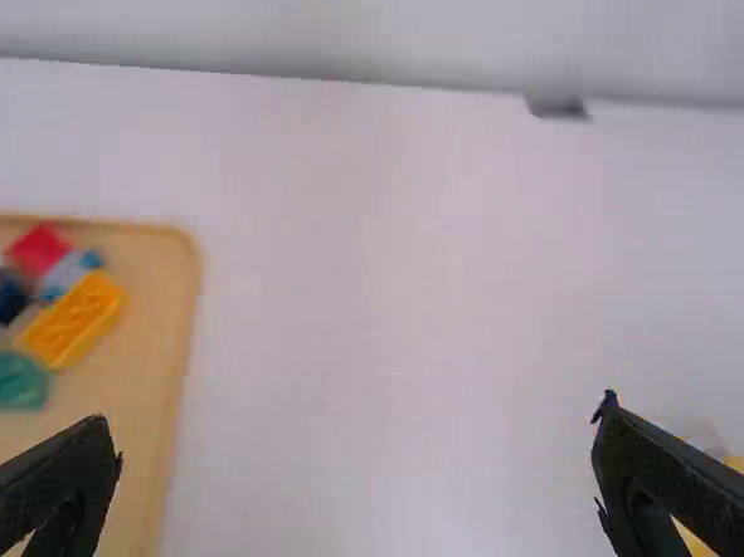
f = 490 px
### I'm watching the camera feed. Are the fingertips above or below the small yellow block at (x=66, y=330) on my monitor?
The fingertips appear below the small yellow block at (x=66, y=330) in the 2D image.

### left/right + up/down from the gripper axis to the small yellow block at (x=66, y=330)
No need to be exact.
It's 7 inches to the left and 4 inches down.

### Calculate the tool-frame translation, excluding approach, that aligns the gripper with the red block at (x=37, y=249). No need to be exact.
Aligning the claw with the red block at (x=37, y=249) in the end effector's frame takes 9 inches to the left and 3 inches down.

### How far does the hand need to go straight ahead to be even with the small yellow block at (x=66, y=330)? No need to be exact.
About 8 inches along the axis.

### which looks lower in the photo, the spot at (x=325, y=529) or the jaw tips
In the photo, the spot at (x=325, y=529) appears lower than the jaw tips.

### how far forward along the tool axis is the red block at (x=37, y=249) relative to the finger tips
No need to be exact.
That'd be 9 inches.

